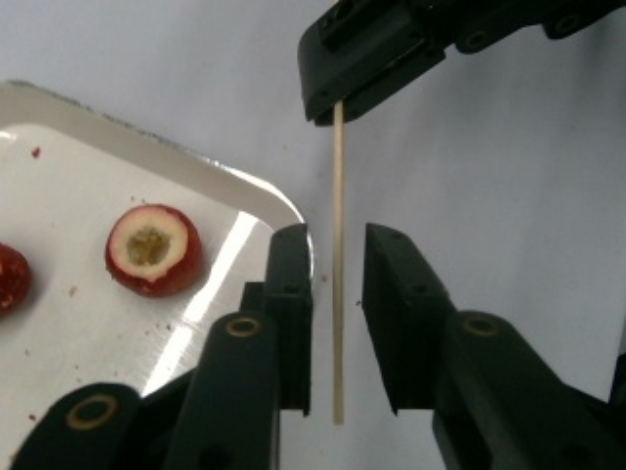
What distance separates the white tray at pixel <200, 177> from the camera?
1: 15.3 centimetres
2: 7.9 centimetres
1: 15.3 centimetres
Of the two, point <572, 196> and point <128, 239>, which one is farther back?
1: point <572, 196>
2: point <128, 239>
1: point <572, 196>
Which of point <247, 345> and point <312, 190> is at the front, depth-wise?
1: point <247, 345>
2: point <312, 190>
1: point <247, 345>
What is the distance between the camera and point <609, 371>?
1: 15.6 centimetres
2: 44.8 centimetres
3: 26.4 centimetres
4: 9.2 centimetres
1: 15.6 centimetres
